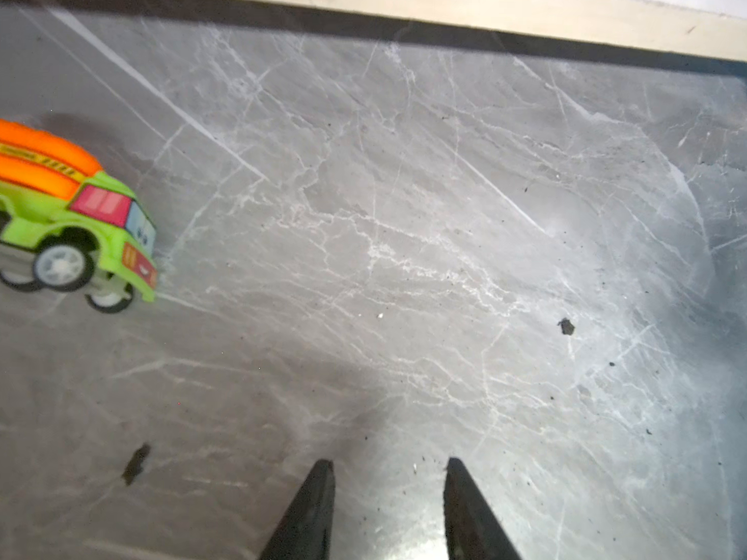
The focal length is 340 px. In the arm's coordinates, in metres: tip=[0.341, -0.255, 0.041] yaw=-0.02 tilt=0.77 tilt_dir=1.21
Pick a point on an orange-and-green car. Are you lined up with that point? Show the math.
Orange-and-green car: pixel (22, 191)
Spot straight below the gripper: (362, 459)
Gap right in the image ≈ -0.093 m
Gap up in the image ≈ 0.068 m
Image right, in the arm's axes = (cos(yaw), sin(yaw)) = (cos(-0.02), sin(-0.02)) = (1.000, -0.020)
Image up, in the arm's axes = (-sin(yaw), cos(yaw)) = (0.020, 1.000)
Move = gap right · image right + gap up · image up = -0.093 · (1.000, -0.020) + 0.068 · (0.020, 1.000) = (-0.092, 0.070) m
Target = tip + move = (0.341, -0.255) + (-0.092, 0.070) = (0.249, -0.185) m
Distance to move = √((-0.092)² + 0.070²) = 0.116 m
Lined up (within 0.02 m)? 0.116 ≥ 0.02, so no
